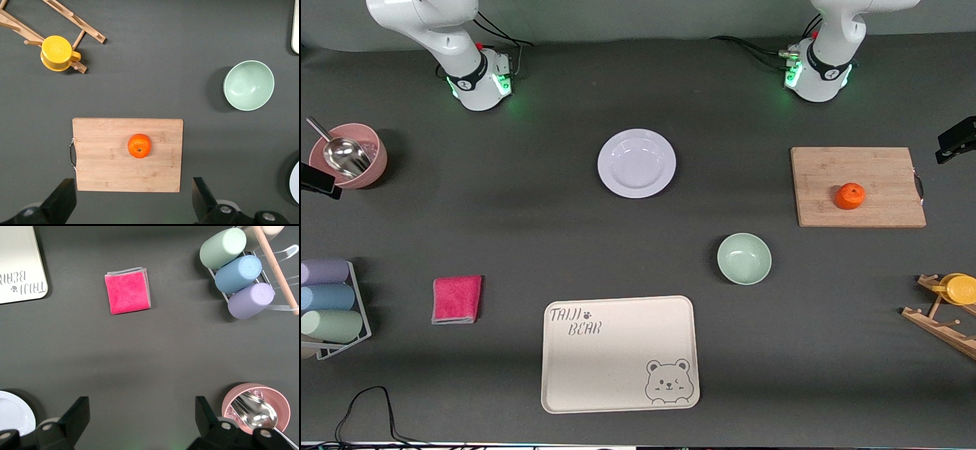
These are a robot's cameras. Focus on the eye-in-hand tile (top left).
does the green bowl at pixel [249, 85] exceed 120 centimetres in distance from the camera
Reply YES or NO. NO
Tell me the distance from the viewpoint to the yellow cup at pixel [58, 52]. The camera is 47.0 centimetres from the yellow cup at pixel [58, 52].
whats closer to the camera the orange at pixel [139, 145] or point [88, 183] I'd say the orange at pixel [139, 145].
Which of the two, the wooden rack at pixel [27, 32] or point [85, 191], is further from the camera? Point [85, 191] is further.
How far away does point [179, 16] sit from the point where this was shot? It's about 55.7 centimetres away.
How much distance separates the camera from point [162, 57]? Looks like 57.6 centimetres.
